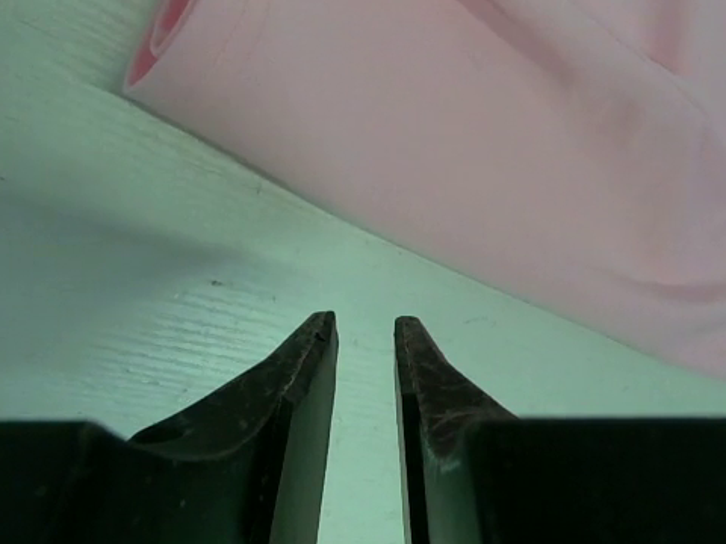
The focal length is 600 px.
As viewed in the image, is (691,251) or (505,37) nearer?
(505,37)

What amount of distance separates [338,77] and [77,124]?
6.9 centimetres

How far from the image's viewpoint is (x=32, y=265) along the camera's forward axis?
14.6 centimetres

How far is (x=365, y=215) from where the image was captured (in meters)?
0.19

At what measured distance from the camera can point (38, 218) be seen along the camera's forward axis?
0.14 metres

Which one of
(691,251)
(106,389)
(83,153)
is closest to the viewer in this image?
(83,153)

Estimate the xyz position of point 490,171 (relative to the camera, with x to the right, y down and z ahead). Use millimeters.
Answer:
(45, -35, 205)

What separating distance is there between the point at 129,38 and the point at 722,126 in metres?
0.25

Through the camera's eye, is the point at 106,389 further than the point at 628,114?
No

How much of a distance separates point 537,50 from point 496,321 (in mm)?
99

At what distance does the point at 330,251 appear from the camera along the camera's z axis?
0.603 ft

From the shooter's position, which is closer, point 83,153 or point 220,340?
point 83,153

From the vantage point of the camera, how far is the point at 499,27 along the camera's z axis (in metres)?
0.19

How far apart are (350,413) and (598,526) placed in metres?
0.17

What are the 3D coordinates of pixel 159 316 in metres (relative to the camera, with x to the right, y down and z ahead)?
(-0.056, 0.012, 0.165)

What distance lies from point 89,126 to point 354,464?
0.14 meters

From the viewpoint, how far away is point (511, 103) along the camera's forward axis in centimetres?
20.1

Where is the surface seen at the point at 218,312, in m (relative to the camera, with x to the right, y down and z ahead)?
(-0.041, 0.011, 0.172)

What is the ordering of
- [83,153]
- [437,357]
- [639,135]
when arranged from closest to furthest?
1. [437,357]
2. [83,153]
3. [639,135]

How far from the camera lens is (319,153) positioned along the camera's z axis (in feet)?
0.56

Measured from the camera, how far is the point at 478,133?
19.7 cm

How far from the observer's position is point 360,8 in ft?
0.54

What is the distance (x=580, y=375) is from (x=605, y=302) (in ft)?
0.12
